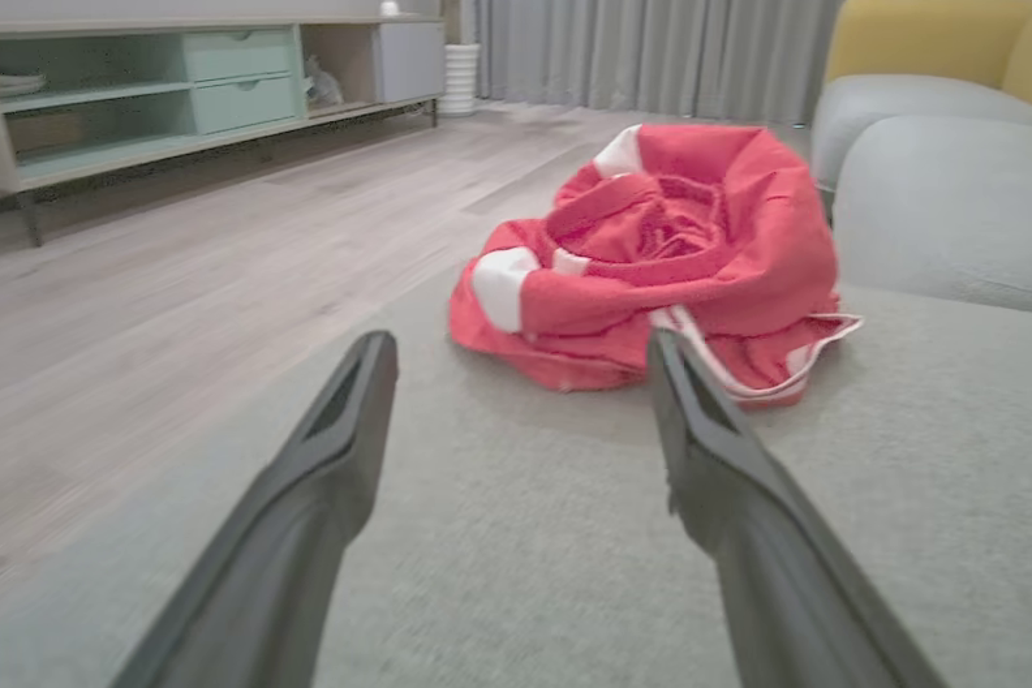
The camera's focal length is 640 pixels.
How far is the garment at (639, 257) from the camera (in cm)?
34.4
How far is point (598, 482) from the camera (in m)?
0.266
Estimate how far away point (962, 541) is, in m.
0.232
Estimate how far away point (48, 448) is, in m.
0.853
